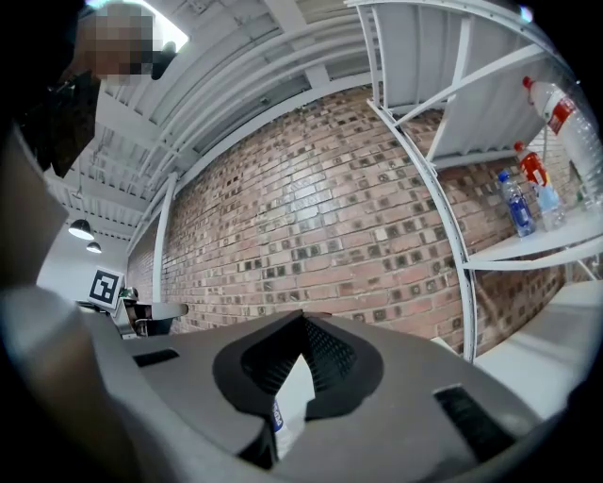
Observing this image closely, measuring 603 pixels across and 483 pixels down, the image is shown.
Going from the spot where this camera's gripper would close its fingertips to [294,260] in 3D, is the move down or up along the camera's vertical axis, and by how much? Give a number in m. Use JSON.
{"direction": "down", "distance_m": 0.049}

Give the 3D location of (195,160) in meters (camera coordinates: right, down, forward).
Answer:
(-1.566, -1.136, 1.634)

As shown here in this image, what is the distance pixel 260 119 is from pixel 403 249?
5.034 ft

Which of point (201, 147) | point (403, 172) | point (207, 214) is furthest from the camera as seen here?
point (201, 147)

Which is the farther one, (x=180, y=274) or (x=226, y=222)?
(x=180, y=274)

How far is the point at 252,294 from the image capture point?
700mm

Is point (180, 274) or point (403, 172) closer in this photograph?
point (403, 172)

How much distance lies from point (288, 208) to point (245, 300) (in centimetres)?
55.1

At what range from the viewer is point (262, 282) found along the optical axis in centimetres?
69.1

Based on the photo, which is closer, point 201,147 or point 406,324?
point 406,324

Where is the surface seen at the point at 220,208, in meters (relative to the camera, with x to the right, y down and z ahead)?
(-0.618, -0.231, 0.976)

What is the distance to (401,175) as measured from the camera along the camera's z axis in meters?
0.533

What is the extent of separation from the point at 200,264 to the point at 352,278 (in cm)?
107.0

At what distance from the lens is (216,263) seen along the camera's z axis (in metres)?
0.868

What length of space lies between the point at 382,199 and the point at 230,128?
2.066 metres

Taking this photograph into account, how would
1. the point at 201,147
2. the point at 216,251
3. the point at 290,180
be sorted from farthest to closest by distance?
1. the point at 201,147
2. the point at 216,251
3. the point at 290,180

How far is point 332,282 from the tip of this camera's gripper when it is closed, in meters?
0.492

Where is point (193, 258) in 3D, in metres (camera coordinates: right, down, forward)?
(-0.905, 0.168, 1.006)

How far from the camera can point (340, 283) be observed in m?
0.550

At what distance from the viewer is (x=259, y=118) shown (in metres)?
1.096

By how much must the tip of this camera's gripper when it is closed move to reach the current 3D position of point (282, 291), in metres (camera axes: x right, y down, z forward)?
(-0.090, 0.192, 0.534)

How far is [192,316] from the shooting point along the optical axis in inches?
34.89

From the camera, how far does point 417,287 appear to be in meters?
0.433

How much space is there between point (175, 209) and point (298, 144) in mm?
1720

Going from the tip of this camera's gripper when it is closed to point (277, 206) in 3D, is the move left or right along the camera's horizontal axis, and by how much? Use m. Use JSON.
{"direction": "left", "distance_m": 0.131}

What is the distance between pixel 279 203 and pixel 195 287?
92.6cm

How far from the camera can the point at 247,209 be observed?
0.849 metres
